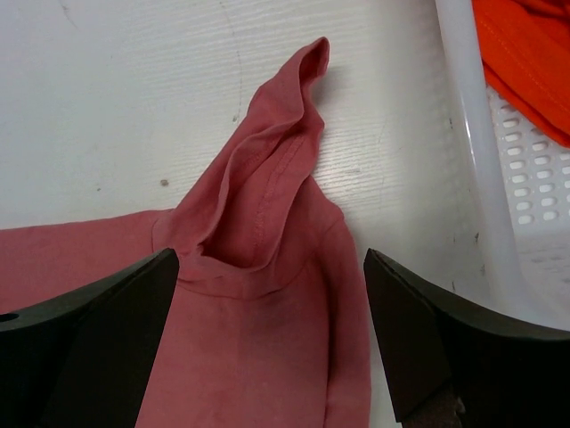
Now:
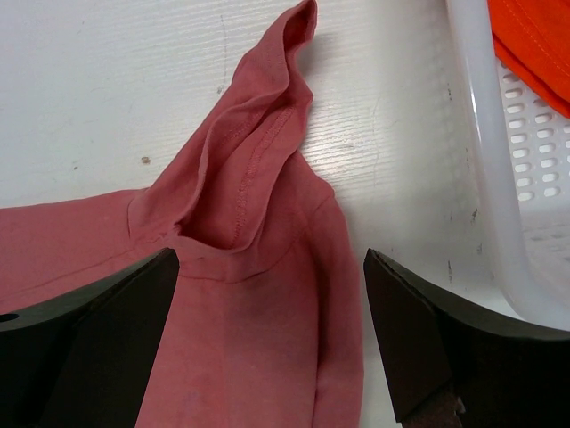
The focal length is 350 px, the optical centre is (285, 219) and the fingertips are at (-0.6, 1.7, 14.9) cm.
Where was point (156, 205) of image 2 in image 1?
[179, 226]
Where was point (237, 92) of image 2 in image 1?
[254, 121]
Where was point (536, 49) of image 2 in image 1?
[531, 82]
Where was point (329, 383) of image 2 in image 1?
[338, 400]
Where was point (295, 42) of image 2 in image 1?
[308, 76]
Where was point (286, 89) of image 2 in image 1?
[300, 119]
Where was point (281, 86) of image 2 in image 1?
[297, 116]
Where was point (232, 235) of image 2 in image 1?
[250, 255]
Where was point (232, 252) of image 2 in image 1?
[249, 271]
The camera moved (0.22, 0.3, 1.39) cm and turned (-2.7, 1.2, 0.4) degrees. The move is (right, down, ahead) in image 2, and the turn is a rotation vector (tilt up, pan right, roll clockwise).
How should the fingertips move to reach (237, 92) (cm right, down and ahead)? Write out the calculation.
In image 1: (254, 121)
Lens distortion: small, but the point shifts too little to triangulate reliably
Depth by eye ~ 21.6 cm
Right of the camera = (x - centre x) * depth / focal length = (237 - 285) * 21.6 / 350 = -3.0 cm
Down from the camera = (y - centre y) * depth / focal length = (92 - 219) * 21.6 / 350 = -7.8 cm
Offset = (right, down, depth) - fingertips = (-3.0, -7.8, 21.6) - (-0.6, 1.7, 14.9) = (-2.4, -9.5, 6.7) cm
Between the fingers? no
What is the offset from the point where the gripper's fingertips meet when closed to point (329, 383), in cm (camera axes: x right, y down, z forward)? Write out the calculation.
In image 1: (338, 400)
Lens distortion: small
With the camera's turn undone = (338, 400) rotated by (2.7, -1.2, -0.4) degrees = (331, 379)
Shift in y = 379 - 383 = -4 px, too small to triangulate
Depth by eye ~ 22.4 cm
Right of the camera = (x - centre x) * depth / focal length = (329 - 285) * 22.4 / 350 = 2.8 cm
Down from the camera = (y - centre y) * depth / focal length = (383 - 219) * 22.4 / 350 = 10.5 cm
Offset = (right, down, depth) - fingertips = (2.8, 10.5, 22.4) - (-0.6, 1.7, 14.9) = (3.4, 8.8, 7.5) cm
Between the fingers? no
